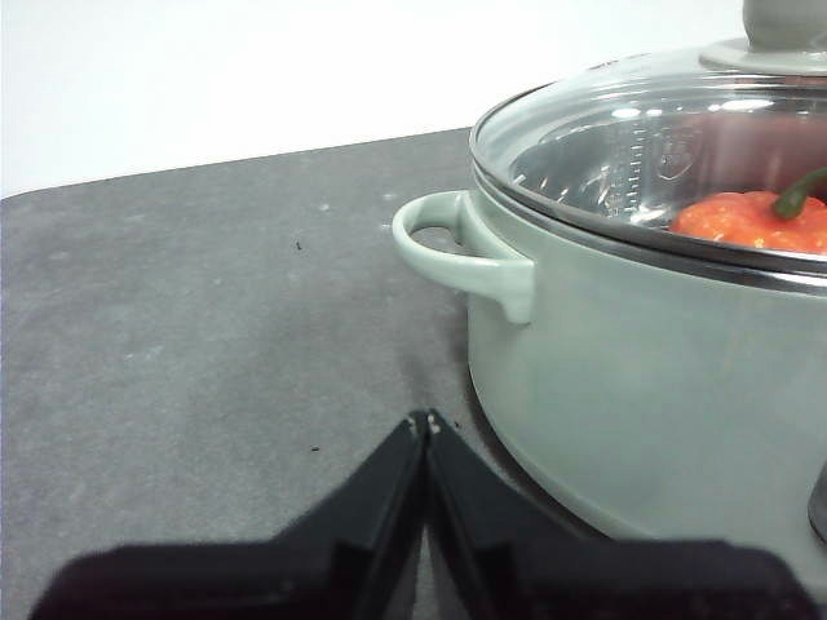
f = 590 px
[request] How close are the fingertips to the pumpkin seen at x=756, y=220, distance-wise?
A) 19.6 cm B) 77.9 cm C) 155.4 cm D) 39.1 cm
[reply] A
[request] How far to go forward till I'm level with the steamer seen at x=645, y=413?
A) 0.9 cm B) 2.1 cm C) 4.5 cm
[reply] C
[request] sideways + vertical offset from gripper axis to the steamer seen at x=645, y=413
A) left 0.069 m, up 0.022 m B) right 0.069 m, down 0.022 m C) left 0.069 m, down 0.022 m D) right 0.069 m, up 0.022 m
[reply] B
